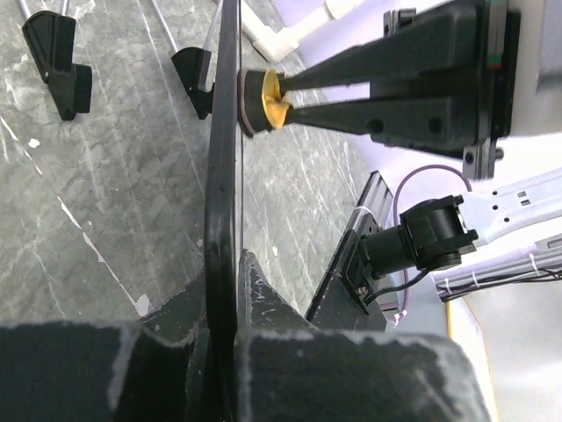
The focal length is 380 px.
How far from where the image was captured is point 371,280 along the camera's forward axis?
549mm

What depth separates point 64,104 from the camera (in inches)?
9.74

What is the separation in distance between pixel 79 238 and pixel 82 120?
3.65 inches

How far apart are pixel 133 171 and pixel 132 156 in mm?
14

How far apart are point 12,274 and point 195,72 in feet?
0.84

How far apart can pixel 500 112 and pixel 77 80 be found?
243 mm

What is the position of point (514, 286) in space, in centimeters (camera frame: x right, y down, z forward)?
(59.3, 19.2, 100.7)

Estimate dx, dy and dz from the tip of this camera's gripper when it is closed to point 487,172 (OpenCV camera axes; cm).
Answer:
(10.9, -3.5, 2.8)

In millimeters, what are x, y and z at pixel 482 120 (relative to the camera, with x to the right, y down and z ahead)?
(82, -37, 161)

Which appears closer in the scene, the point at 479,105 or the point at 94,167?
the point at 479,105

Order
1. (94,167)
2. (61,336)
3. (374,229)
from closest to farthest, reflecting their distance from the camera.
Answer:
(61,336), (94,167), (374,229)

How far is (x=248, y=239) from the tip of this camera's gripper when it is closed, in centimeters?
22.6

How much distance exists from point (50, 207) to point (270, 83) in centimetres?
15.2

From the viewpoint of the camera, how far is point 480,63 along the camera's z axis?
155mm

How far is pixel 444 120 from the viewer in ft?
0.53

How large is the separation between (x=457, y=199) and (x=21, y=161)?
0.46m

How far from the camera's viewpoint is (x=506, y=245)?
80.3 cm

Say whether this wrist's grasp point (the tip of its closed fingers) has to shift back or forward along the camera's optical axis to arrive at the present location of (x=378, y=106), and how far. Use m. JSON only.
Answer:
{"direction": "forward", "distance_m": 0.038}

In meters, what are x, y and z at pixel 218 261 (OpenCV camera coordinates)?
(-0.014, 0.011, 0.082)

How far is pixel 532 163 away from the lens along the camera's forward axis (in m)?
0.71

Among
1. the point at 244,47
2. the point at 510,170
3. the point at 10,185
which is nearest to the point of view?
the point at 10,185

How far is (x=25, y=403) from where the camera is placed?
2.8 centimetres

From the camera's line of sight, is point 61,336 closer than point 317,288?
Yes

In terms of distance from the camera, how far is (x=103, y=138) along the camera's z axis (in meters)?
0.27

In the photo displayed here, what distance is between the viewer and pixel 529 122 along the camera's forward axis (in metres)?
0.15

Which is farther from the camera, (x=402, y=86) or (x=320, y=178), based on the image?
(x=320, y=178)

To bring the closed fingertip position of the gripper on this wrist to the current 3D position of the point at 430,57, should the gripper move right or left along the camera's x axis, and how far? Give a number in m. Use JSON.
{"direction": "right", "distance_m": 0.079}
